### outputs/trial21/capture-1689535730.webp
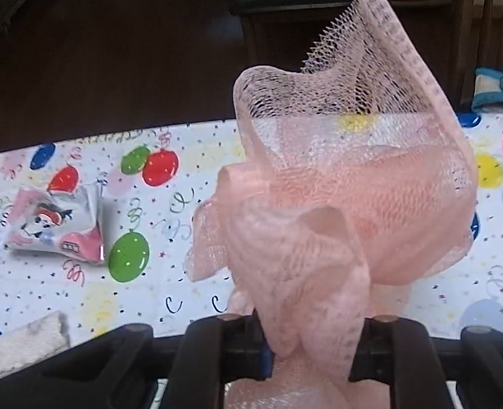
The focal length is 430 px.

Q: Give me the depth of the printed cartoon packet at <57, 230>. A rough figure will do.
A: 37 cm
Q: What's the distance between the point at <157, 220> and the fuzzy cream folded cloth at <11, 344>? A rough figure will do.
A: 19 cm
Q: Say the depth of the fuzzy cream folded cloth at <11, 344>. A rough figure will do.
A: 34 cm
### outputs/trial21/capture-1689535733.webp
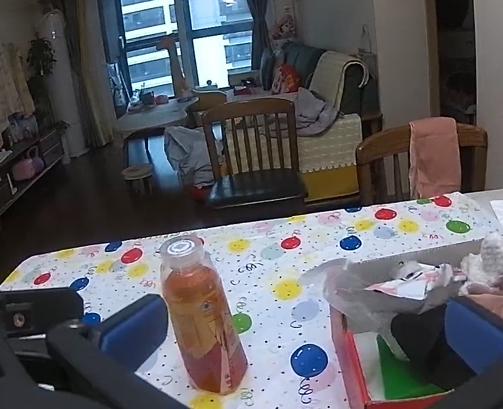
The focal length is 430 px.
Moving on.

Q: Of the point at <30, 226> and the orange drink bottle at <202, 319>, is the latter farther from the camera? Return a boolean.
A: False
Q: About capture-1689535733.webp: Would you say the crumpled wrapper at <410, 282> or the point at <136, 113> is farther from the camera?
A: The point at <136, 113>
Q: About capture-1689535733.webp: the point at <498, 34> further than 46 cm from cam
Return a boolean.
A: True
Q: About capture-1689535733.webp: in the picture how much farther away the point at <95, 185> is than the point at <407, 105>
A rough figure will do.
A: 148 cm
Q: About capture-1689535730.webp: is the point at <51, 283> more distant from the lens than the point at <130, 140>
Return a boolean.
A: False
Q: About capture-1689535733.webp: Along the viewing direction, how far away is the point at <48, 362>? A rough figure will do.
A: 8 cm
